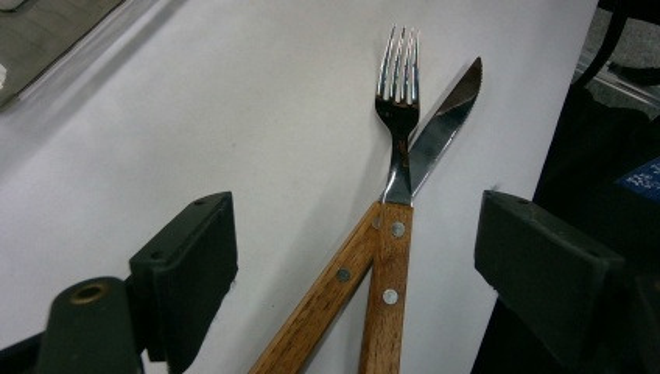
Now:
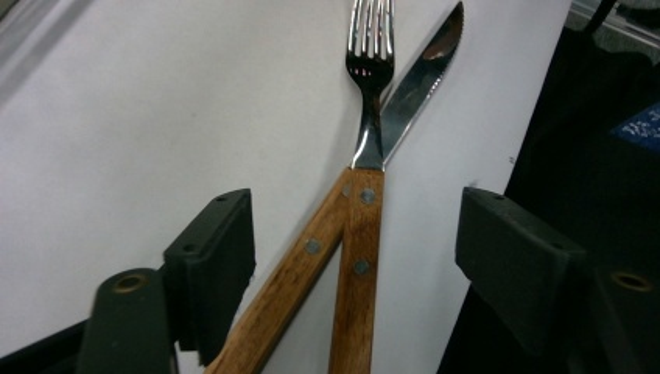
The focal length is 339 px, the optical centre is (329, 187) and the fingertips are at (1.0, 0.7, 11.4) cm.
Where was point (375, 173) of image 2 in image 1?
[405, 208]
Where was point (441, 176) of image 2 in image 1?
[462, 215]
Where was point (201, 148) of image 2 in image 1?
[239, 176]
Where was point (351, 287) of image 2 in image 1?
[379, 316]
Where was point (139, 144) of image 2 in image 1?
[181, 169]
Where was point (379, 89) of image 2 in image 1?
[406, 131]
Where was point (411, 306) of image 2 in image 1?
[435, 337]
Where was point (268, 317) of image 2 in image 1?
[299, 341]
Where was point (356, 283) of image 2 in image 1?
[385, 312]
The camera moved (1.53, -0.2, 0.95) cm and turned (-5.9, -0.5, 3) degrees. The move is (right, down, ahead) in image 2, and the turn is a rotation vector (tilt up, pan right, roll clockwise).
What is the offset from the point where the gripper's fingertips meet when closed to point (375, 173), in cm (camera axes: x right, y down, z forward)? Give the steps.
Match in image 1: (405, 208)
Lens distortion: small
With the camera's turn undone = (405, 208) rotated by (5.9, 0.5, -3) degrees = (408, 169)
Disparity in x = 408 − 375 = 33 px
Pixels from centre = 408 − 329 = 79 px
Depth = (focal length × move right − pixels from centre × move ahead) ÷ disparity = (339 × 1.53 − 79 × 0.95) ÷ 33 = (518.67 − 75.05) ÷ 33 = 443.62 ÷ 33 = 13.4 cm
Right of the camera = (x − centre x) × depth ÷ focal length = (375 − 329) × 13.4 ÷ 339 = 1.8 cm
Down from the camera = (y − centre y) × depth ÷ focal length = (173 − 187) × 13.4 ÷ 339 = -0.6 cm
From the fingertips = (right, down, depth) − fingertips = (1.8, -0.6, 13.4) − (1.0, 0.7, 11.4) = (0.8, -1.3, 2.0) cm
Between the fingers? no
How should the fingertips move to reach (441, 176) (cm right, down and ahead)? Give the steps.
Match in image 1: (462, 215)
Lens distortion: small
With the camera's turn undone = (462, 215) rotated by (5.9, 0.5, -3) degrees = (466, 173)
Disparity in x = 466 − 441 = 25 px
Pixels from centre = 466 − 329 = 137 px
Depth = (focal length × move right − pixels from centre × move ahead) ÷ disparity = (339 × 1.53 − 137 × 0.95) ÷ 25 = (518.67 − 130.15) ÷ 25 = 388.52 ÷ 25 = 15.5 cm
Right of the camera = (x − centre x) × depth ÷ focal length = (441 − 329) × 15.5 ÷ 339 = 5.1 cm
Down from the camera = (y − centre y) × depth ÷ focal length = (176 − 187) × 15.5 ÷ 339 = -0.5 cm
From the fingertips = (right, down, depth) − fingertips = (5.1, -0.5, 15.5) − (1.0, 0.7, 11.4) = (4.1, -1.2, 4.1) cm
Between the fingers? no
